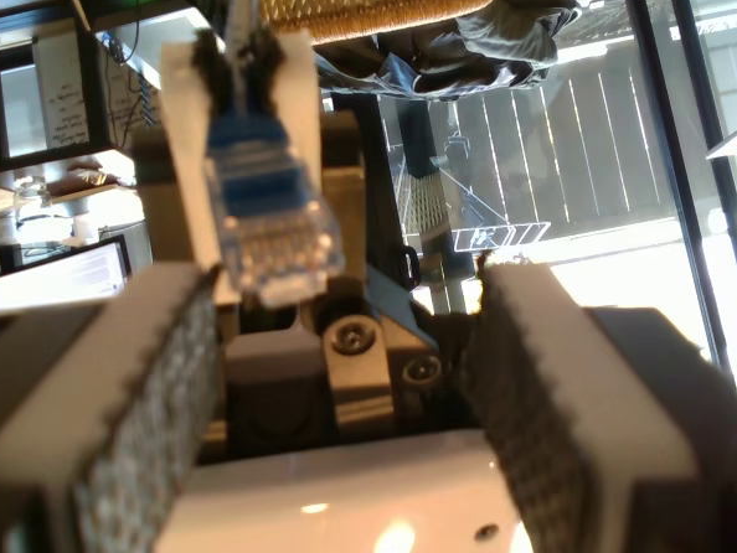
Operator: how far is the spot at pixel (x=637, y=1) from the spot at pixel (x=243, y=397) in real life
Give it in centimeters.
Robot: 320 centimetres.
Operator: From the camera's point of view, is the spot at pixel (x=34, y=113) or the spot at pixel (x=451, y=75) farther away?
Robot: The spot at pixel (x=34, y=113).
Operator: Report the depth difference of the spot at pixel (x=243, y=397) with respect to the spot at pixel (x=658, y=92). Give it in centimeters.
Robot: -276 centimetres.
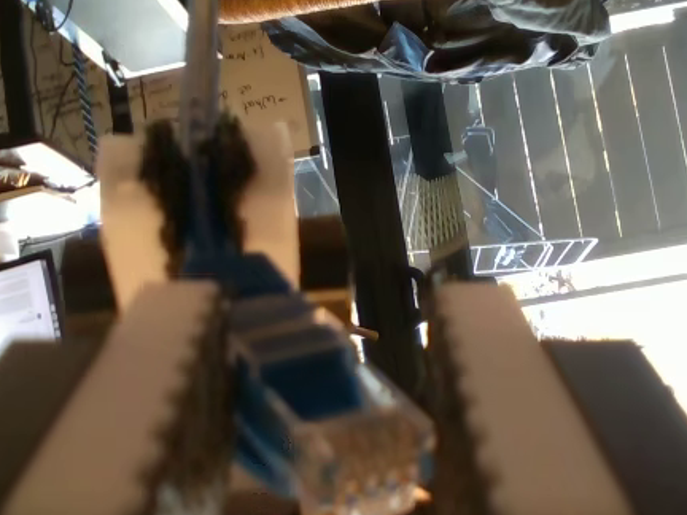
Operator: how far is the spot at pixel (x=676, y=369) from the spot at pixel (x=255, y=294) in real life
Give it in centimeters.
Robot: 313 centimetres.
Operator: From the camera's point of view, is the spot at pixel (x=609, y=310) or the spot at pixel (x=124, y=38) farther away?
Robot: The spot at pixel (x=609, y=310).
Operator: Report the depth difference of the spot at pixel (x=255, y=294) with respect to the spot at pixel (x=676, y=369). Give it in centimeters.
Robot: -292 centimetres.
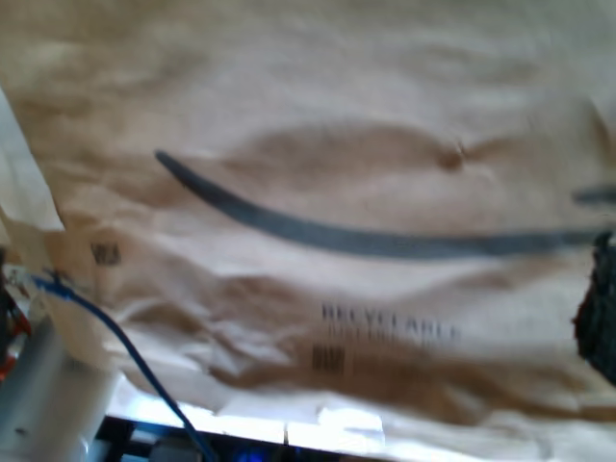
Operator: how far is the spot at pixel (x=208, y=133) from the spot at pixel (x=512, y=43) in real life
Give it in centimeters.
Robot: 15 centimetres.
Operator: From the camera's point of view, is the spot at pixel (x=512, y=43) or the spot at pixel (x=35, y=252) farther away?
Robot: The spot at pixel (x=35, y=252).
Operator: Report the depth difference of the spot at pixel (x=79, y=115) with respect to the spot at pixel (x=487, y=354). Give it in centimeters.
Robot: -7 centimetres.
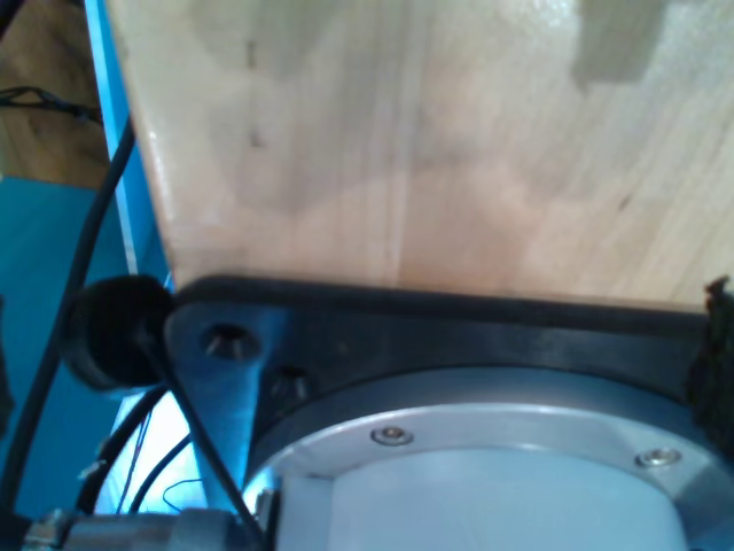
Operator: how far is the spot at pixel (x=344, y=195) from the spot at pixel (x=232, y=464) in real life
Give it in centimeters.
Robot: 8 centimetres.
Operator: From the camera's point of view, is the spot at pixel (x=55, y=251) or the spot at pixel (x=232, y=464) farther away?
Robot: The spot at pixel (x=55, y=251).
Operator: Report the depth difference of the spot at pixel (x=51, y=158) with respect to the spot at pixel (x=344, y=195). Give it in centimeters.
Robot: 107 centimetres.
